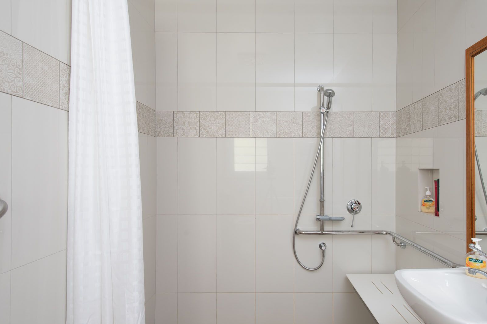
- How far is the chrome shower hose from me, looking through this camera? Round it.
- 2.2 m
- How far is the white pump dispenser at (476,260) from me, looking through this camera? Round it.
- 1.3 m
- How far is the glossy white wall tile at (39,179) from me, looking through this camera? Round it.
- 1.2 m
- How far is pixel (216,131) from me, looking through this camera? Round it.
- 2.2 m
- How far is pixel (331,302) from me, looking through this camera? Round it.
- 2.2 m
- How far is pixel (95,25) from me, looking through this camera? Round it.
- 1.3 m
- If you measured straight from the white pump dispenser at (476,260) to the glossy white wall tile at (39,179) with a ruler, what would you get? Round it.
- 1.8 m
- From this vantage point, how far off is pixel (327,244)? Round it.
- 2.2 m
